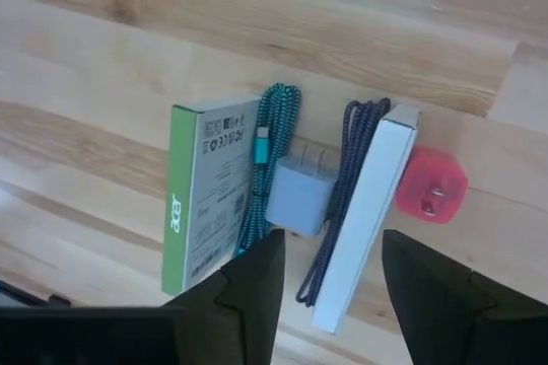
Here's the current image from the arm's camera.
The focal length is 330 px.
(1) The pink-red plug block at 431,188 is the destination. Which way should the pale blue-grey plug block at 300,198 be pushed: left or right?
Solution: right
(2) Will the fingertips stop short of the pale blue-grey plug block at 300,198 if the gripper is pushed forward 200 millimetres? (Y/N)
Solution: N.
